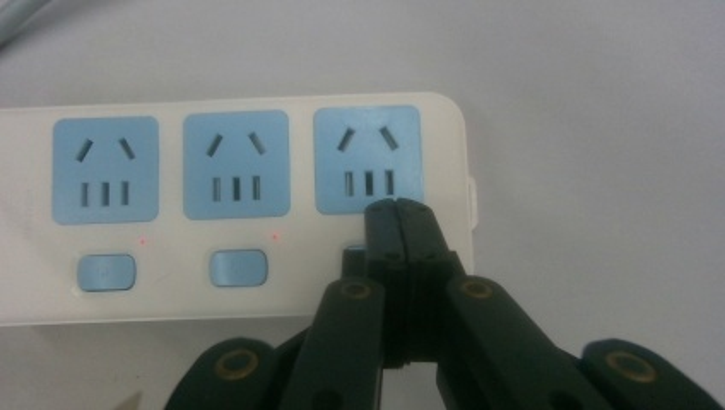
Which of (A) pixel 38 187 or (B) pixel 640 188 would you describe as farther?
(B) pixel 640 188

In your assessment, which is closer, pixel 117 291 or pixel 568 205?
pixel 117 291

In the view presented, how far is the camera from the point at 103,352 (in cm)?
14.3

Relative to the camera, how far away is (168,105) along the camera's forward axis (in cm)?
12.0

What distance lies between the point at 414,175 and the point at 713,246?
0.129 meters

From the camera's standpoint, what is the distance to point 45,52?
0.497 ft

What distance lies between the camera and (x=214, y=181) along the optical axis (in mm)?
118

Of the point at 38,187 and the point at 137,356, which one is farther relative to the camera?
the point at 137,356

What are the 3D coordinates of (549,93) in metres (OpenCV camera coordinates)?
(0.077, -0.046, 0.151)

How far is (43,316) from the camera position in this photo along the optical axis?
0.116 metres

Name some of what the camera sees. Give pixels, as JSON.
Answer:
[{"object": "end switch", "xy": [354, 246]}]

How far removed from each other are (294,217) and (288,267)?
16 millimetres

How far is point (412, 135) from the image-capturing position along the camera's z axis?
0.119 meters

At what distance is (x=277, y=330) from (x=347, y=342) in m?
0.092

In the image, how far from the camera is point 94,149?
118mm

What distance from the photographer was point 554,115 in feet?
0.492

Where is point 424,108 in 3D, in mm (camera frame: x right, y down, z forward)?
(20, -31, 120)

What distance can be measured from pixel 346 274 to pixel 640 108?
0.473ft
